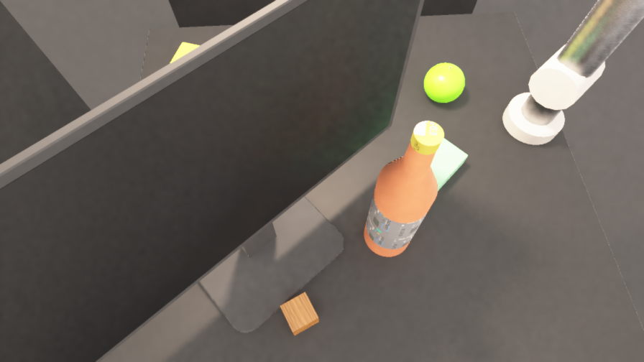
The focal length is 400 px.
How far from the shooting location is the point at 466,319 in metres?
0.609

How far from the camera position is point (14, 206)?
0.828ft

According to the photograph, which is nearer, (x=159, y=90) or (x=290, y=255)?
(x=159, y=90)

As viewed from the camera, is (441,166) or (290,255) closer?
(290,255)

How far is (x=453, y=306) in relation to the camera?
2.029ft

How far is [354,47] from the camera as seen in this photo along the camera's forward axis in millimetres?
407

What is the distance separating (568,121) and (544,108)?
1.196m

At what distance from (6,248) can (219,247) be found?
25.6cm

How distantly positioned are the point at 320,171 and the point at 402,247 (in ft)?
0.590

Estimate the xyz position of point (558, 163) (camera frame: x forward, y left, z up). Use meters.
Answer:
(0.734, -0.432, 0.032)

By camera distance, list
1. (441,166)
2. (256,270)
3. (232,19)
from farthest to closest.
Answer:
(232,19) > (441,166) > (256,270)

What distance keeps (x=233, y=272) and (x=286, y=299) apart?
3.71 inches

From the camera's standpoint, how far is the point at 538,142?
2.430 ft

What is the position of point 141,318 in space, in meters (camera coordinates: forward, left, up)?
(0.492, 0.221, -0.169)

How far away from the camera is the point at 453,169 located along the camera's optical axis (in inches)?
27.39

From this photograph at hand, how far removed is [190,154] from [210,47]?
99mm

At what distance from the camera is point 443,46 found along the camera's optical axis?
2.845 ft

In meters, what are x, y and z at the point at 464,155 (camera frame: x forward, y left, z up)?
(0.708, -0.251, 0.045)

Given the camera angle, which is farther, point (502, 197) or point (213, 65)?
point (502, 197)

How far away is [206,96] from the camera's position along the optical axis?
30.5 cm

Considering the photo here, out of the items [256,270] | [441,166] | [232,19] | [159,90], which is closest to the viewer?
[159,90]

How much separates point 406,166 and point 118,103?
11.70 inches

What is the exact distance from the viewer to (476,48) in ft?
2.835
